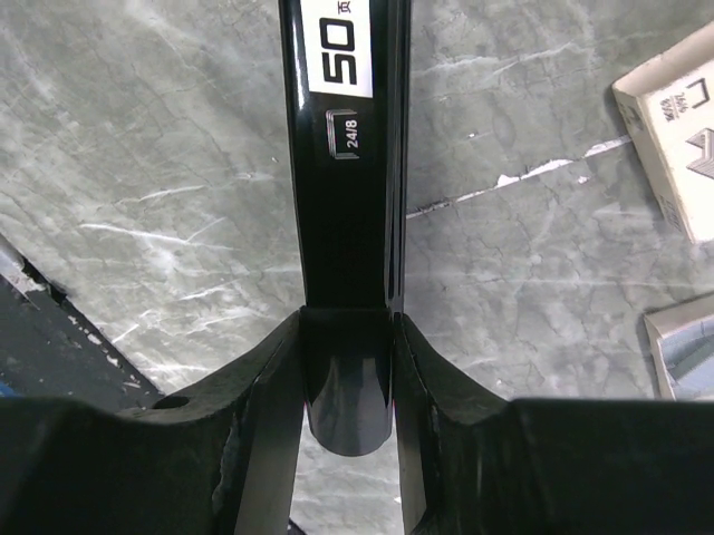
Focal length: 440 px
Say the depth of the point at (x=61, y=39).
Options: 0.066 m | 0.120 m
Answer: 0.120 m
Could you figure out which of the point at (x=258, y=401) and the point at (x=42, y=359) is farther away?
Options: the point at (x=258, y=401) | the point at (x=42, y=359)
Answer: the point at (x=42, y=359)
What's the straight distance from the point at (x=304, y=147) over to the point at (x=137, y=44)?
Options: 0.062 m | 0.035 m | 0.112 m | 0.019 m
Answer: 0.062 m
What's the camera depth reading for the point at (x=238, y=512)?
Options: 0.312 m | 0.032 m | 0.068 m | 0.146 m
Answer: 0.068 m
